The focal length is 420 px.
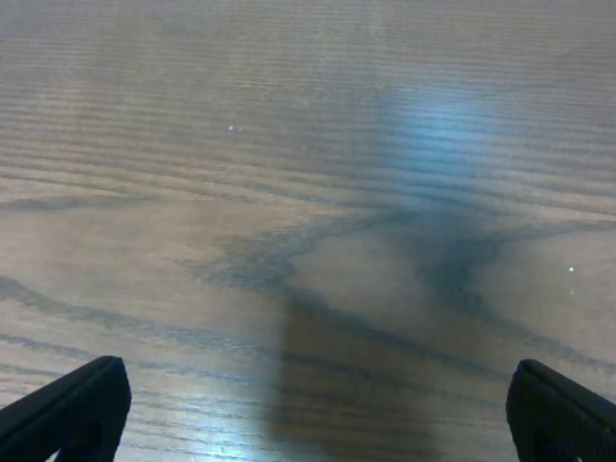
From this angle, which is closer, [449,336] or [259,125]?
[449,336]

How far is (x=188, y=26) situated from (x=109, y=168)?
0.369 ft

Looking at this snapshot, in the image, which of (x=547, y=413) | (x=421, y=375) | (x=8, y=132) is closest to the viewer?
(x=547, y=413)

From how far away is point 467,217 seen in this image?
0.697 ft

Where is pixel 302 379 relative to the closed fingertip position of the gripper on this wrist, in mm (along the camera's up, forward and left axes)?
(-34, 96, 3)

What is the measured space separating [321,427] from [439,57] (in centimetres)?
21.8

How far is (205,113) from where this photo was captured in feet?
0.820

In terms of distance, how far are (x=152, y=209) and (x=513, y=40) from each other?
237 millimetres

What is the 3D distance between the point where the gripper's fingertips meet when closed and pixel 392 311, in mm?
111

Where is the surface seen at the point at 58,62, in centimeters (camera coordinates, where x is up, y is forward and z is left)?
(11.2, 27.6, 16.5)

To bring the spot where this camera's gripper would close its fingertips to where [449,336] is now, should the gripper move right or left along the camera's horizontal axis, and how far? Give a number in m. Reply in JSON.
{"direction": "right", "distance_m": 0.066}

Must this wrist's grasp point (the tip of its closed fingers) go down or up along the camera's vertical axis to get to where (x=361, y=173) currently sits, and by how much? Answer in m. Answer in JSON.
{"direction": "up", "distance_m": 0.065}

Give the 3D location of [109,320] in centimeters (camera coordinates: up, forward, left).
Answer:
(-4.5, 20.9, 9.9)

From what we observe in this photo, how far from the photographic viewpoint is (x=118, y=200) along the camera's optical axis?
0.765ft

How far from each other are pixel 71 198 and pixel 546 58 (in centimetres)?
28.9

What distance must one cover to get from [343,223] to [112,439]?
14.9cm

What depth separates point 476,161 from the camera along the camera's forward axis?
22.4cm

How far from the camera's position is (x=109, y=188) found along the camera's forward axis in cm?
23.7

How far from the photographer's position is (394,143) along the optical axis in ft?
0.761

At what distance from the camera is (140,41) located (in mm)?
276

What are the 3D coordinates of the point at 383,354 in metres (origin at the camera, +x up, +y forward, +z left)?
(-0.057, 0.192, -0.035)

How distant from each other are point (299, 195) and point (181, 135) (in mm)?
82

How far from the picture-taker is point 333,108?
24.4cm

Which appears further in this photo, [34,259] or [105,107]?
[105,107]

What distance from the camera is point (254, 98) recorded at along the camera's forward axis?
251 mm

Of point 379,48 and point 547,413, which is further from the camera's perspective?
point 379,48

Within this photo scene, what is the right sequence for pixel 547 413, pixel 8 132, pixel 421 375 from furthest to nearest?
pixel 8 132 > pixel 421 375 > pixel 547 413
